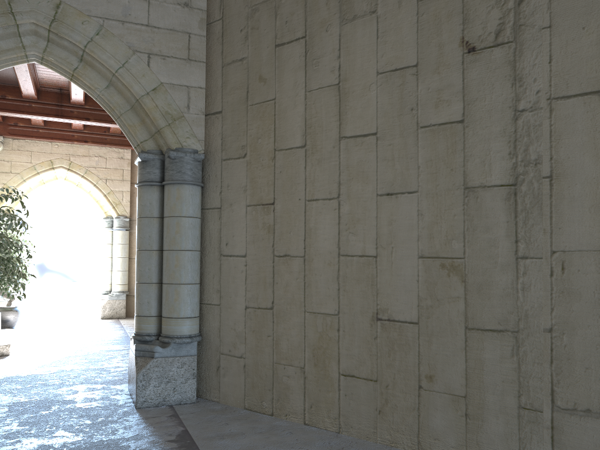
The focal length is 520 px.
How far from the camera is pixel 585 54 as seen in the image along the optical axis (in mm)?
2245

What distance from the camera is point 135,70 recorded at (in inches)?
138

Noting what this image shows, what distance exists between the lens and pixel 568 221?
227 cm

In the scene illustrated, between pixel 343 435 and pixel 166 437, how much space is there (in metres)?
0.99

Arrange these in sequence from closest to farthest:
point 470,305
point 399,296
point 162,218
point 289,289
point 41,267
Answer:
point 470,305 → point 399,296 → point 289,289 → point 162,218 → point 41,267

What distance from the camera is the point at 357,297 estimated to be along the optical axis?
293 centimetres

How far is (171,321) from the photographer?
140 inches

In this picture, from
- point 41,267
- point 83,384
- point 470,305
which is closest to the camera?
point 470,305

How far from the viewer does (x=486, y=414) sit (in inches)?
96.9

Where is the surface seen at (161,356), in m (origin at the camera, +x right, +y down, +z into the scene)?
(-0.93, 0.72, 3.50)

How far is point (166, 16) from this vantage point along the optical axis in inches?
141

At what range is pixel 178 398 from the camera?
354cm

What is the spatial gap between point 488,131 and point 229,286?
194cm

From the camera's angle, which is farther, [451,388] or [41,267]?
[41,267]

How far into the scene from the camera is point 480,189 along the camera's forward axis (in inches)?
98.8

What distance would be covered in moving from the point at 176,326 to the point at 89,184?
6.12 meters

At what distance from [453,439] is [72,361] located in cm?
389

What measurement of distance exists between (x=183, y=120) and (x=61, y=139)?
5.84 metres

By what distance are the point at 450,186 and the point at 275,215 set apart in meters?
1.17

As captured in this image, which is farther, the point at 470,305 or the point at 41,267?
the point at 41,267

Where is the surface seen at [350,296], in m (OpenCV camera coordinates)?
(0.29, 0.27, 2.96)

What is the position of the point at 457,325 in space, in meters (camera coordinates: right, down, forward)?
(0.78, 0.38, 2.56)

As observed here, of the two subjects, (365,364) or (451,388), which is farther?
(365,364)
